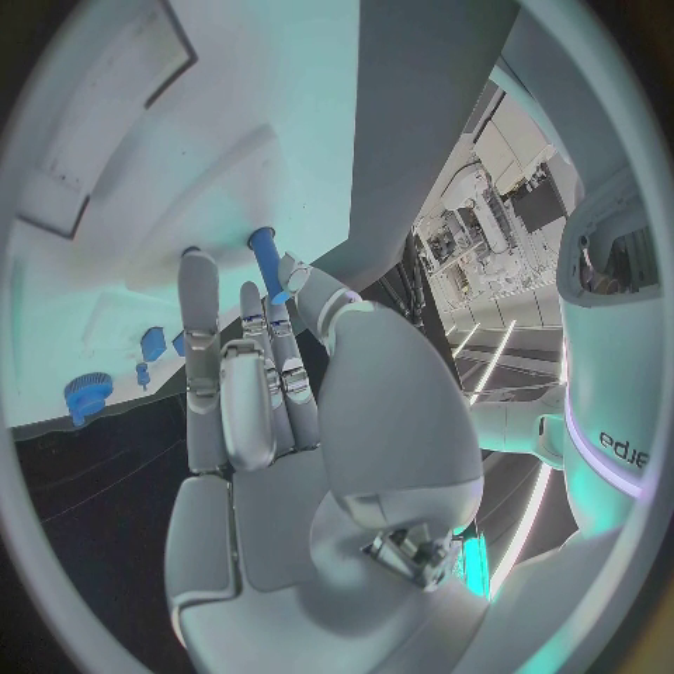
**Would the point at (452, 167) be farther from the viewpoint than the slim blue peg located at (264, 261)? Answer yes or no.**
yes

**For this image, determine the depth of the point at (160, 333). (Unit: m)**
Around 0.122 m.

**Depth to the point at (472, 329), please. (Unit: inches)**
About 154.6 in.

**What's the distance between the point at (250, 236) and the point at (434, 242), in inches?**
Somewhere around 149.3 in.

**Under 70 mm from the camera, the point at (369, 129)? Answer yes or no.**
no

